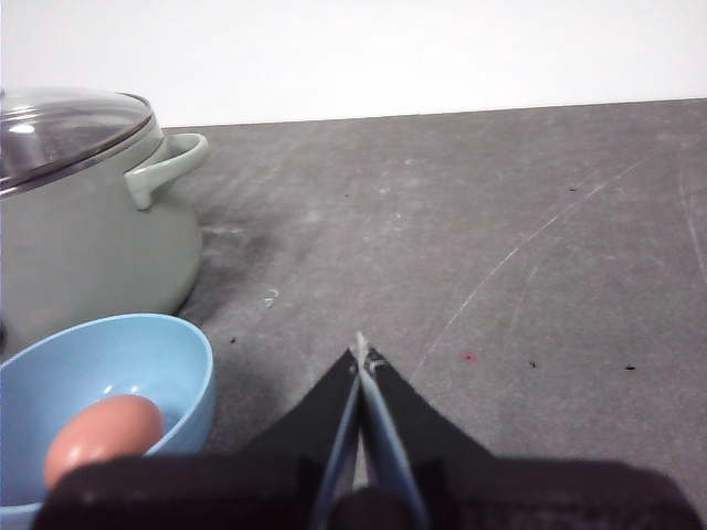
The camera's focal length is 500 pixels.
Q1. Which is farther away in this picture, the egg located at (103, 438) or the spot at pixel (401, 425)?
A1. the egg located at (103, 438)

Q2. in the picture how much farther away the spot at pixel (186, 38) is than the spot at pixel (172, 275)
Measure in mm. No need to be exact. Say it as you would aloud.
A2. four hundred twenty-two millimetres

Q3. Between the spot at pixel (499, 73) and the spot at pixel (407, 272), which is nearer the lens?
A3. the spot at pixel (407, 272)

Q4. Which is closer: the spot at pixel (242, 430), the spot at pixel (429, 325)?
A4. the spot at pixel (242, 430)

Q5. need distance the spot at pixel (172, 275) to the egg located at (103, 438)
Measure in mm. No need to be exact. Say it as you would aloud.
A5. one hundred thirty-three millimetres

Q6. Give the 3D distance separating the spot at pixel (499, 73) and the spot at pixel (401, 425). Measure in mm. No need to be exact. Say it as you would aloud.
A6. seven hundred twenty-one millimetres

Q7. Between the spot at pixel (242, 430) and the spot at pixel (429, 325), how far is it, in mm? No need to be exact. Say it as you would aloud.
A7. one hundred thirty-seven millimetres

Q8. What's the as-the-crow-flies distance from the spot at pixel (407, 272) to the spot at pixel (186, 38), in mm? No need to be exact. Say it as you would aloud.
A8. five hundred ninety-five millimetres

